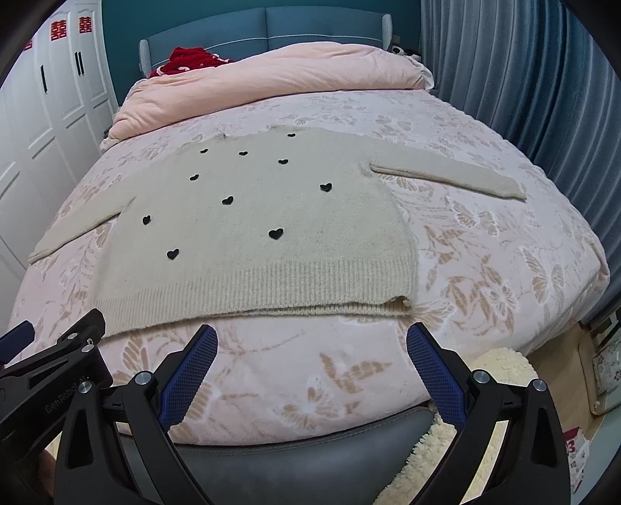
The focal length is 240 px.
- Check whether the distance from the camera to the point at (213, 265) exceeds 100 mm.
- yes
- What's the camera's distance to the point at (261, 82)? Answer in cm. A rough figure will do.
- 79 cm
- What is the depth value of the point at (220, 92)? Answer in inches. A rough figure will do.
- 30 in
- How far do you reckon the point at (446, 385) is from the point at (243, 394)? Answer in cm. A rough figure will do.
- 20 cm
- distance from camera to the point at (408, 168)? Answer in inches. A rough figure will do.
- 18 in
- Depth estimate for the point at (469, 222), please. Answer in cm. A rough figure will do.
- 35 cm
